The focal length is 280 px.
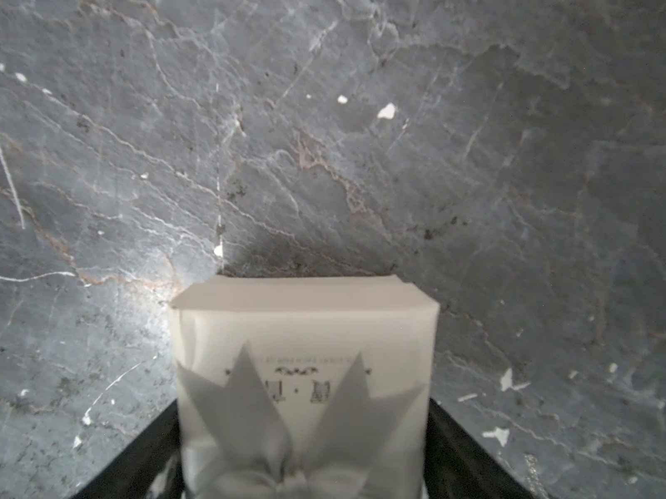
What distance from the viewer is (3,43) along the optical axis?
86 mm

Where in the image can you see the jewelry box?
(303,329)

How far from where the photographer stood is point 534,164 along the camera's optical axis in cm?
10.8

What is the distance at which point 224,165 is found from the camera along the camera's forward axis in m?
0.10

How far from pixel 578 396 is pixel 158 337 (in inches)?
6.92

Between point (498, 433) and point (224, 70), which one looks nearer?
point (224, 70)

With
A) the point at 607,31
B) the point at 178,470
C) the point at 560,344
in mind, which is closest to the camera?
the point at 178,470

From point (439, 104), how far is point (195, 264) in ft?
0.34

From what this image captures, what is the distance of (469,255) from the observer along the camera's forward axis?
0.11 m

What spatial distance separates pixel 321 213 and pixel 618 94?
109mm

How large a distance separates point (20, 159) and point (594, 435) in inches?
9.95

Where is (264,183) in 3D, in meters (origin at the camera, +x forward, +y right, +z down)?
(0.101, -0.026, -0.023)

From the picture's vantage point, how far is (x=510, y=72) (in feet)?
0.33

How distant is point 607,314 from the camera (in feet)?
0.40

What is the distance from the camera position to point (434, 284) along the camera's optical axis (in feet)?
0.37

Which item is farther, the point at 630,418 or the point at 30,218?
the point at 630,418

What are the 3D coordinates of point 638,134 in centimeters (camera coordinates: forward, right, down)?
(10.9, 10.7, -3.8)

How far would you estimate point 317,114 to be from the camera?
3.88 inches
